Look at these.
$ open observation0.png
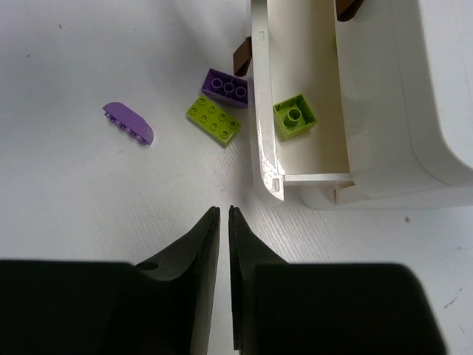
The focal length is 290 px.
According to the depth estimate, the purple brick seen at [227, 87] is 369 millimetres from the camera.
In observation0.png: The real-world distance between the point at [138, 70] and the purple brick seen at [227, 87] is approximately 125 millimetres.
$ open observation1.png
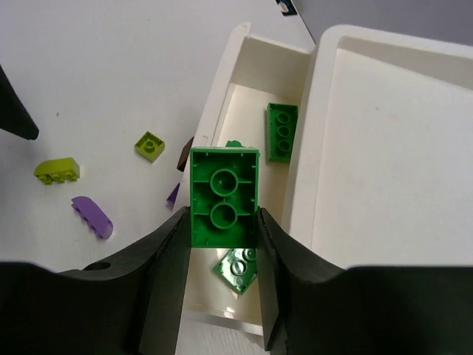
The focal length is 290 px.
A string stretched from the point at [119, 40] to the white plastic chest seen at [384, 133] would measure 478 millimetres.
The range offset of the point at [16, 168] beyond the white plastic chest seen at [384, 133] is 172 millimetres.
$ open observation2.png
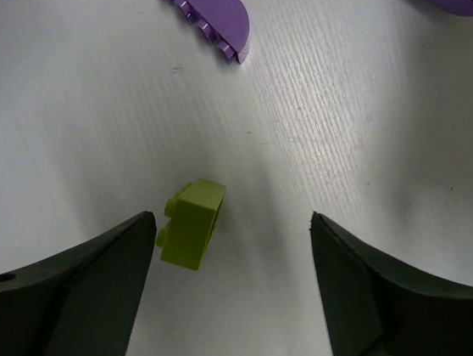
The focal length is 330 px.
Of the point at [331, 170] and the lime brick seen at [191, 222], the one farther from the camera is the point at [331, 170].
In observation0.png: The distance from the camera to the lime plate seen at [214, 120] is 360 millimetres.
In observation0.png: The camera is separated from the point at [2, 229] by 349 millimetres.
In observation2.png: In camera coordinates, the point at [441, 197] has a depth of 208 millimetres.
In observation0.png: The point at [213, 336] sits 338 millimetres from the camera.
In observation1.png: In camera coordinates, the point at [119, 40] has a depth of 510 millimetres.
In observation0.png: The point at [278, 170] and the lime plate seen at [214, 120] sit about 167 millimetres from each other.
